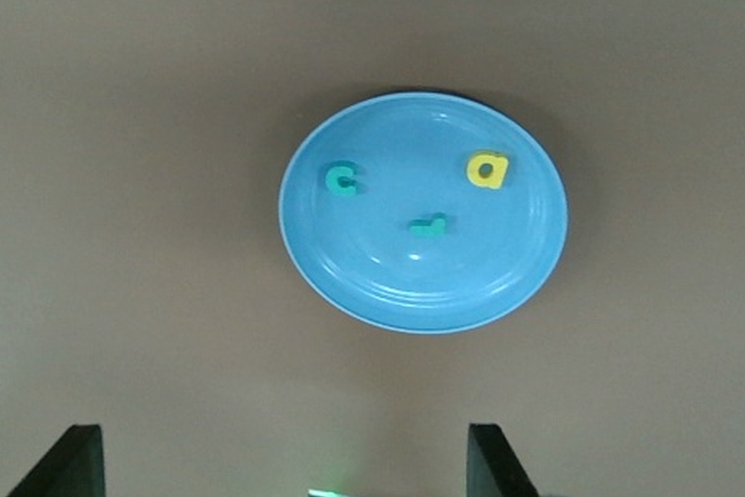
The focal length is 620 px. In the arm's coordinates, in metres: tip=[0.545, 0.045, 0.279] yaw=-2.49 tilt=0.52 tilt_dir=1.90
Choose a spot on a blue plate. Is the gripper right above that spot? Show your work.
Blue plate: at (406, 228)
Spot straight below the gripper: (388, 59)
Error right in the picture: about 0.019 m
Error up in the picture: about -0.125 m
Picture right, in the arm's axes = (cos(yaw), sin(yaw)) = (cos(-2.49), sin(-2.49)) = (-0.795, -0.606)
Picture up, in the arm's axes = (-sin(yaw), cos(yaw)) = (0.606, -0.795)
Move = error right * picture right + error up * picture up = 0.019 * (-0.795, -0.606) + (-0.125) * (0.606, -0.795) = (-0.091, 0.088) m
Goal = tip + move = (0.545, 0.045) + (-0.091, 0.088) = (0.454, 0.133) m
Length of the move = sqrt((-0.091)^2 + 0.088^2) = 0.127 m
Lined up (within 0.02 m)? 0.127 >= 0.02, so no
